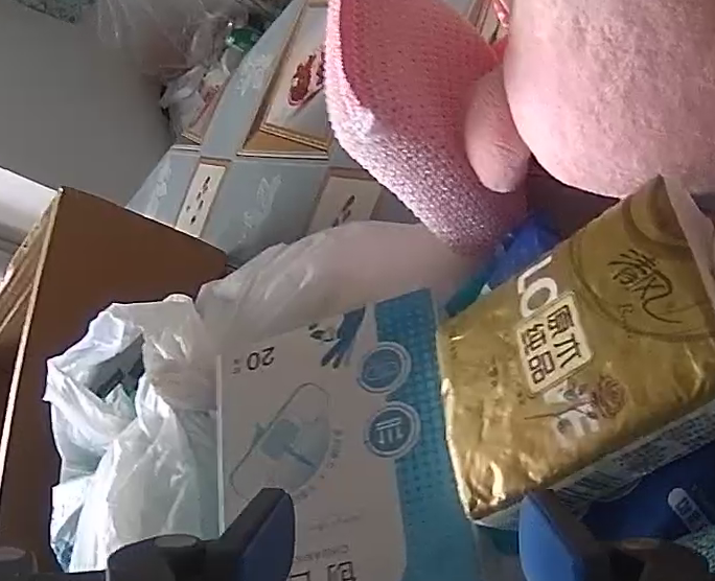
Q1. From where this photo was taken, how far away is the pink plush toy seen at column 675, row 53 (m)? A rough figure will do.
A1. 0.16 m

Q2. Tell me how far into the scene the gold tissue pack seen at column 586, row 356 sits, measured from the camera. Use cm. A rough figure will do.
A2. 16 cm

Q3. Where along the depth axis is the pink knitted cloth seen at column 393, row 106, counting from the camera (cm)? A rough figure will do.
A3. 21 cm

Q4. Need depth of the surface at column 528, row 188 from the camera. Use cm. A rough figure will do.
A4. 23 cm

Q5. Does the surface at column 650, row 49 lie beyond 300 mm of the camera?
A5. No

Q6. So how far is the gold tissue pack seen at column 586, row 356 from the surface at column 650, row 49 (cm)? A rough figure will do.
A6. 7 cm

